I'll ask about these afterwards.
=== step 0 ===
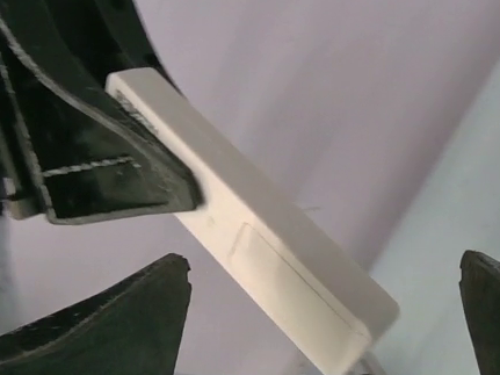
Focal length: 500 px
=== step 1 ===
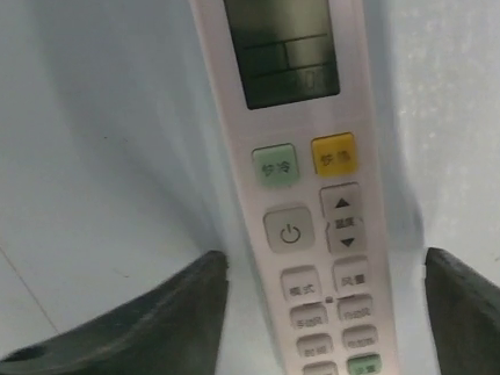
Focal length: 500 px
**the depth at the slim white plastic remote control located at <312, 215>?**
122 mm

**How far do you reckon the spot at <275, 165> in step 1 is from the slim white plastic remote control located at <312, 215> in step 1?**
16 mm

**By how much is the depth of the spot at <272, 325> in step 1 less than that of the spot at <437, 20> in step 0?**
608 mm

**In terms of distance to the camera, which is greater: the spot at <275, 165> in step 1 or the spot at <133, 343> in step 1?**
The spot at <275, 165> in step 1

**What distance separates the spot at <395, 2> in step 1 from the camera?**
121 mm

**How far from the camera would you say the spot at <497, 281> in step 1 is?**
156 mm

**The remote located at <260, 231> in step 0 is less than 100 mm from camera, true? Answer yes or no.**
No

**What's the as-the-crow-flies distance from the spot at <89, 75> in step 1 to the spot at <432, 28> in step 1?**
87 mm

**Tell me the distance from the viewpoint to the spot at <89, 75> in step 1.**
132 mm

